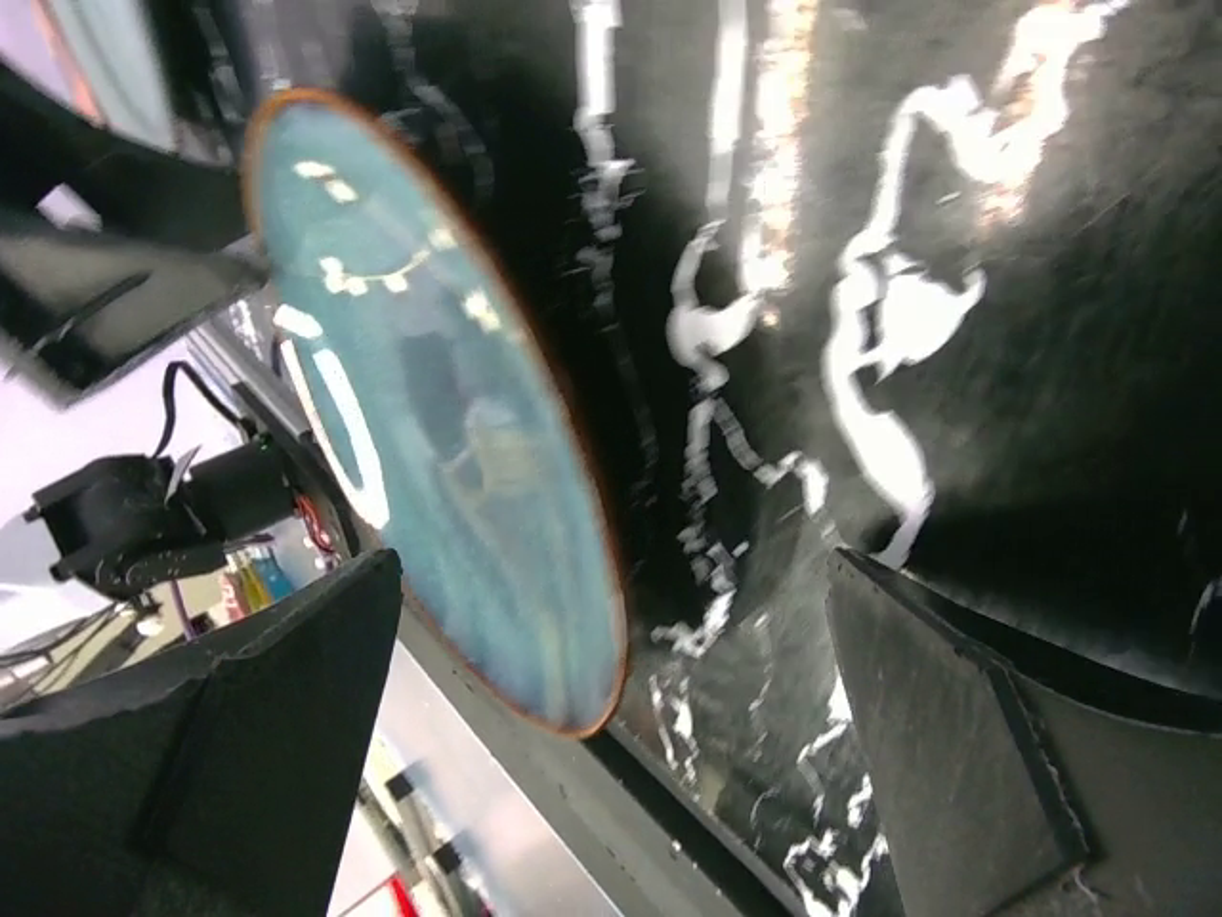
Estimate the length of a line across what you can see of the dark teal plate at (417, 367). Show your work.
Actual span ≈ 19.9 cm
Opposite edges: (285, 94), (592, 731)
Span in pixels = √((592 − 285)² + (731 − 94)²) = 707 px
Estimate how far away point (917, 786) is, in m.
0.105
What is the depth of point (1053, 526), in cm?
11.5
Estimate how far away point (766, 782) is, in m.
0.218
